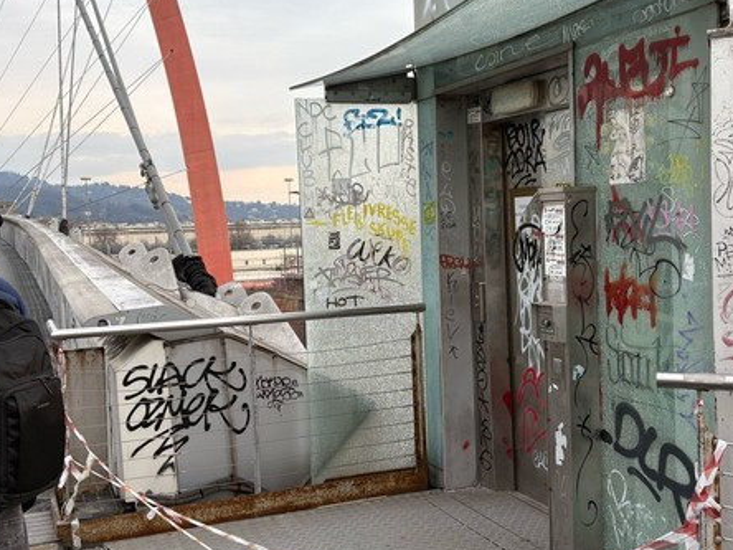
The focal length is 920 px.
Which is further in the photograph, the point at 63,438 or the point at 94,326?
the point at 94,326

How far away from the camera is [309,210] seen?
6887 mm

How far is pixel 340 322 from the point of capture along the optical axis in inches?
262

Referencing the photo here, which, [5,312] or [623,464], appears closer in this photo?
[5,312]

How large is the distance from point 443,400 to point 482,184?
153 cm

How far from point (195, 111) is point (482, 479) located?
2805 centimetres

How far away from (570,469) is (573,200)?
1391 millimetres

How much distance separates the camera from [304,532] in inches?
225

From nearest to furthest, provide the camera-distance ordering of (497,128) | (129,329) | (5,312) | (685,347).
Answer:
(5,312) < (685,347) < (129,329) < (497,128)

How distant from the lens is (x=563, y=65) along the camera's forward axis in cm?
523

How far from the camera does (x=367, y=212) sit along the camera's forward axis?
687cm

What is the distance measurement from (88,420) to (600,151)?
11.5 ft

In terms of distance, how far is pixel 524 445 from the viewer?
20.5 feet

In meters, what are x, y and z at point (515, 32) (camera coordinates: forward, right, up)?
(5.23, 0.85, 1.38)

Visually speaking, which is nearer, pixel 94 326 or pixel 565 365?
pixel 565 365

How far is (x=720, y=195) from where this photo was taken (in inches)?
137

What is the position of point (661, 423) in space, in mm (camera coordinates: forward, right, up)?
(4350, 1388, -700)

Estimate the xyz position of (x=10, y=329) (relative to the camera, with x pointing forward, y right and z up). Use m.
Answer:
(3.04, -1.19, -0.18)

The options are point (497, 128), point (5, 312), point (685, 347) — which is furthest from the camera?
point (497, 128)

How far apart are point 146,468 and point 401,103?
3.11 m

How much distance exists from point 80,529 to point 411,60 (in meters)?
3.58

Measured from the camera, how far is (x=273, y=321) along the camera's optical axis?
18.6ft

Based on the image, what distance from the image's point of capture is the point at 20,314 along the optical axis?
125 inches
